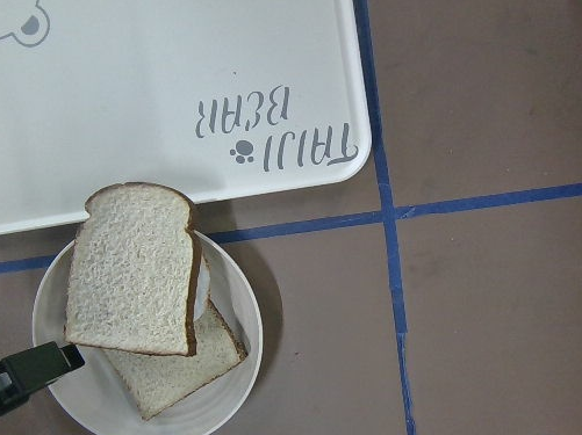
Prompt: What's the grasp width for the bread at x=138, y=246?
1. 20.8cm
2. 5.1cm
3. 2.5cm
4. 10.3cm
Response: 4

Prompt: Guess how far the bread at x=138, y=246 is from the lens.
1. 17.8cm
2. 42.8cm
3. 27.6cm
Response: 2

